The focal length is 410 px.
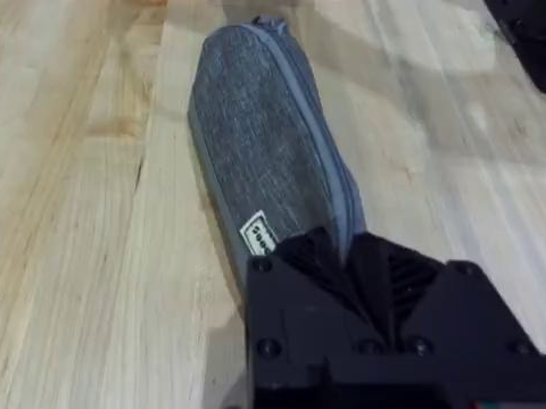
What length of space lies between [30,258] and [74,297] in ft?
0.130

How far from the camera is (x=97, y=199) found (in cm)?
27.6

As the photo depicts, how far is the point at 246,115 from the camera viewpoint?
23.3 cm

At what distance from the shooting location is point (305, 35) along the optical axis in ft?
1.413

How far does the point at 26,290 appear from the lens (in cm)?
23.2

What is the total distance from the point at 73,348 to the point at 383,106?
319 mm

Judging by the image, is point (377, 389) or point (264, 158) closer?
point (377, 389)

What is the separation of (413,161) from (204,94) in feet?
0.605

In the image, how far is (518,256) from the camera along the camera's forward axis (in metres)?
0.317

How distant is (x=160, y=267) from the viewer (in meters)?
0.257

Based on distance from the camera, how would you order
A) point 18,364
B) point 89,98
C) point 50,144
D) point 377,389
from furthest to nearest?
1. point 89,98
2. point 50,144
3. point 18,364
4. point 377,389

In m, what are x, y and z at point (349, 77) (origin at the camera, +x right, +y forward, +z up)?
(0.072, 0.403, 0.121)

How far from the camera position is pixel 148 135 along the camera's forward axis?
316 millimetres

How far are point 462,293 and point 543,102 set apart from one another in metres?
0.397

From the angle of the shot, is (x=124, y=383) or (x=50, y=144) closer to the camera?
(x=124, y=383)

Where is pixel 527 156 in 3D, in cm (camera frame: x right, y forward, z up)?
(22.2, 38.5, 4.2)

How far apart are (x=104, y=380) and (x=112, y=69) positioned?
0.256 meters

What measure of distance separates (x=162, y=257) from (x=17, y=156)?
0.436ft

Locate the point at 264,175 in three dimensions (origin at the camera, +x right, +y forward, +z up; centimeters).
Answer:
(-0.5, 22.8, 1.6)

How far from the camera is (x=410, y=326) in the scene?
0.364 ft

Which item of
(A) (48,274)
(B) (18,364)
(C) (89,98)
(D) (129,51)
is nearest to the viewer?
(B) (18,364)

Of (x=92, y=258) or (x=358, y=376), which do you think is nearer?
(x=358, y=376)

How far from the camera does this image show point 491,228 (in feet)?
1.076
